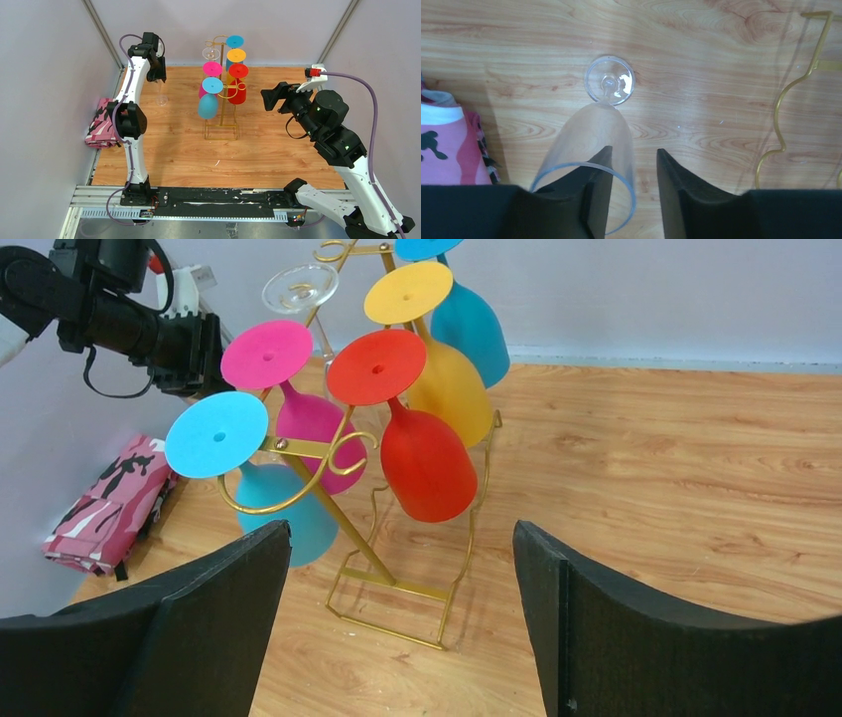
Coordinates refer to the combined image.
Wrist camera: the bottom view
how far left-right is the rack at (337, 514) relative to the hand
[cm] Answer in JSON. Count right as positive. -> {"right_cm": -6.4}
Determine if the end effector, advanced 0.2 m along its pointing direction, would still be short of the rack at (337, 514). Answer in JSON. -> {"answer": false}
